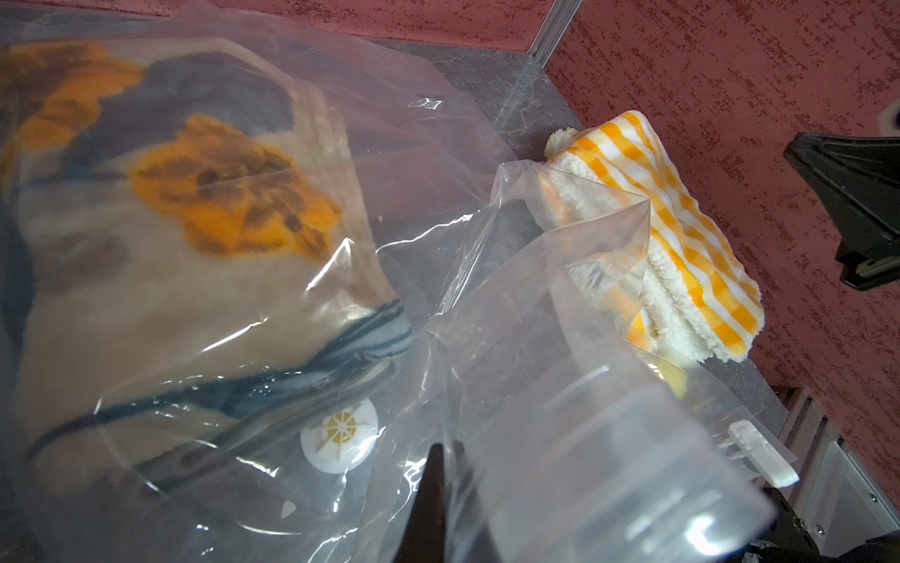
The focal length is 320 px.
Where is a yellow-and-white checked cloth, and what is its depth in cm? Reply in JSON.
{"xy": [701, 313], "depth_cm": 28.6}
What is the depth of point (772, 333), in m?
0.499
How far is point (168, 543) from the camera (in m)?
0.183
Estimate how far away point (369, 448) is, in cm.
23.9
